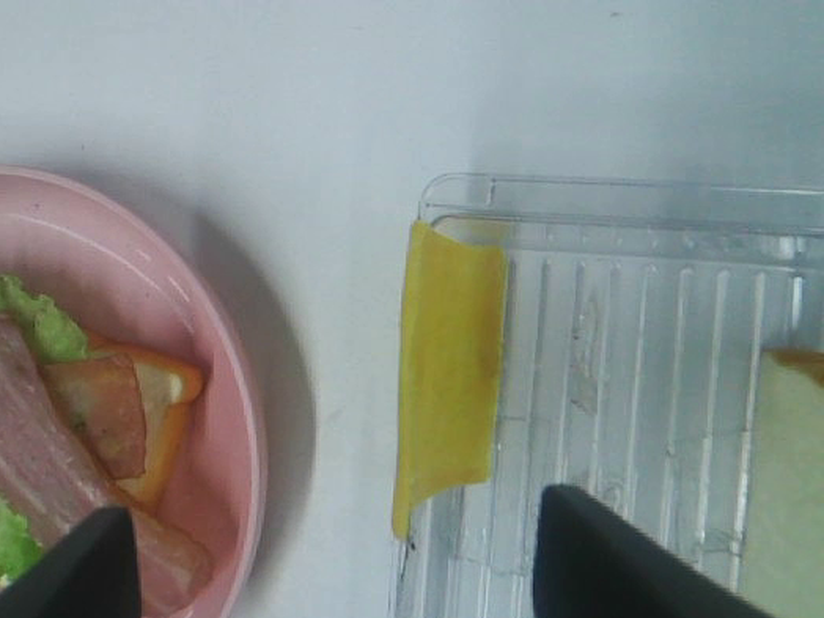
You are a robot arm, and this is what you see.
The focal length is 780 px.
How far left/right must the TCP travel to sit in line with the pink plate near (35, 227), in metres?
0.104 metres left
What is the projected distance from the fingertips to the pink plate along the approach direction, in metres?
0.198 metres
